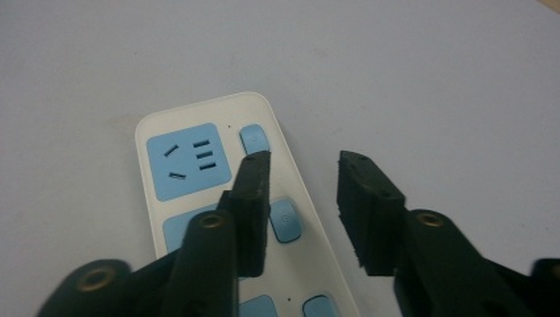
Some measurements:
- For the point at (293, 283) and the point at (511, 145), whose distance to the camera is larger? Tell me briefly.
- It's the point at (511, 145).
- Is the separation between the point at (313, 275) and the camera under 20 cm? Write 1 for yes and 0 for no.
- 1
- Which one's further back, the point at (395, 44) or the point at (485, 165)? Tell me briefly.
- The point at (395, 44) is more distant.
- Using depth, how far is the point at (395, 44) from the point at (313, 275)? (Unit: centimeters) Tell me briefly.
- roughly 18.9 cm
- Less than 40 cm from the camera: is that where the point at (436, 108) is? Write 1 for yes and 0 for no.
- 1
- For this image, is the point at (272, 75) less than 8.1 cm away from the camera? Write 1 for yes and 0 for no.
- 0
